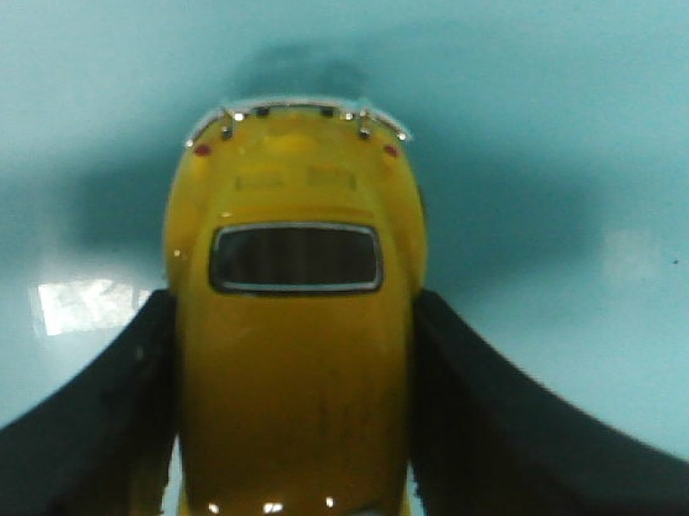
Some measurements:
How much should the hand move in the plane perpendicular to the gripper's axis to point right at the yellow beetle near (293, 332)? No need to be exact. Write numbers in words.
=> Right by zero millimetres / up by twenty-one millimetres.
